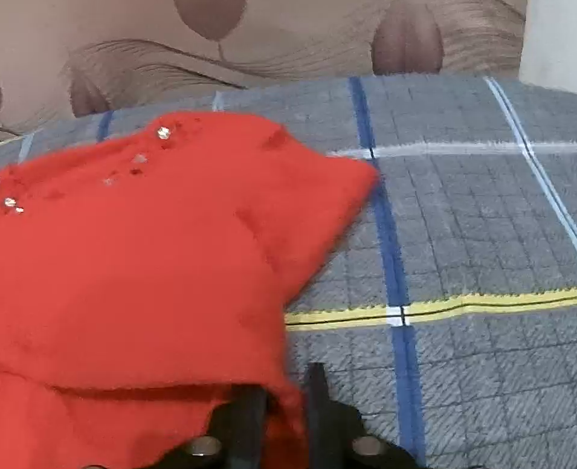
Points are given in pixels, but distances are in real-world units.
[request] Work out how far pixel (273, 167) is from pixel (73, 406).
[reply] ~147 mm
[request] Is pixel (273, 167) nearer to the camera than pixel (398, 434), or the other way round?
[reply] pixel (398, 434)
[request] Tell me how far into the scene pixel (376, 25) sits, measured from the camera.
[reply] ~242 mm
